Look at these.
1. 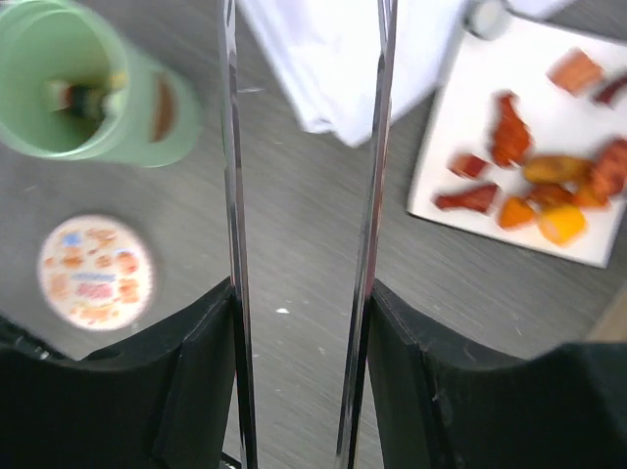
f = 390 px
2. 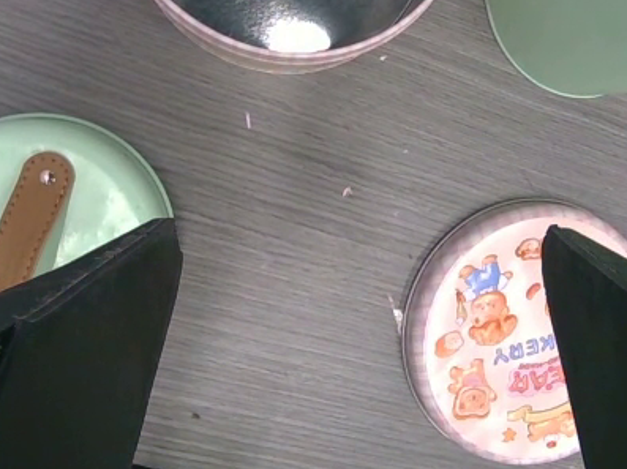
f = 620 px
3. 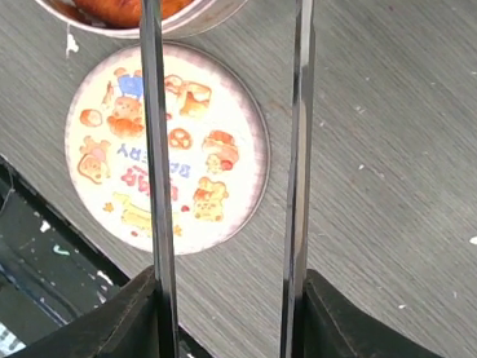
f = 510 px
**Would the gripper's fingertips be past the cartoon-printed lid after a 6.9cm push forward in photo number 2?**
Yes

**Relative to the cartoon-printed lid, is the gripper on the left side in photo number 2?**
Yes

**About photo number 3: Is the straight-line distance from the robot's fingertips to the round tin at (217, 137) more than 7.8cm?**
Yes

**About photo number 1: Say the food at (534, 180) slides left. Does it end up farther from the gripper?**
No

